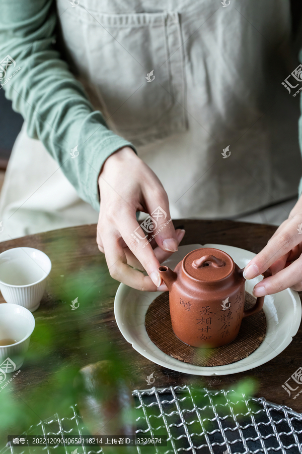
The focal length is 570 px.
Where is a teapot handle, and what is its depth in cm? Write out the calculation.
Position in the image: (258, 300)
Endpoints: (251, 315), (269, 268)
Apparent size = √((269 - 251)² + (315 - 268)²) = 50 px
Real size ≈ 4.8 cm
Depth = focal length × real size / apparent size = 570 × 4.8 / 50 = 54.7 cm
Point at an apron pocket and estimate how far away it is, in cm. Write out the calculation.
Position in the image: (130, 69)
Endpoints: (79, 4), (174, 132)
Apparent size = √((174 - 79)² + (132 - 4)²) = 159 px
Real size ≈ 19.7 cm
Depth = focal length × real size / apparent size = 570 × 19.7 / 159 = 70.6 cm
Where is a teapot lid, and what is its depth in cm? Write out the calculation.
Position in the image: (208, 265)
Endpoints: (181, 264), (234, 266)
Apparent size = √((234 - 181)² + (266 - 264)²) = 53 px
Real size ≈ 4.8 cm
Depth = focal length × real size / apparent size = 570 × 4.8 / 53 = 51.6 cm
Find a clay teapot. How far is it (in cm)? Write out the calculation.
Position in the image: (207, 298)
Endpoints: (199, 249), (216, 346)
Apparent size = √((216 - 199)² + (346 - 249)²) = 98 px
Real size ≈ 8.9 cm
Depth = focal length × real size / apparent size = 570 × 8.9 / 98 = 51.8 cm
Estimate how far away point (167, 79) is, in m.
0.714
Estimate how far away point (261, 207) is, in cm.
79.6
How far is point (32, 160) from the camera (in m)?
0.814
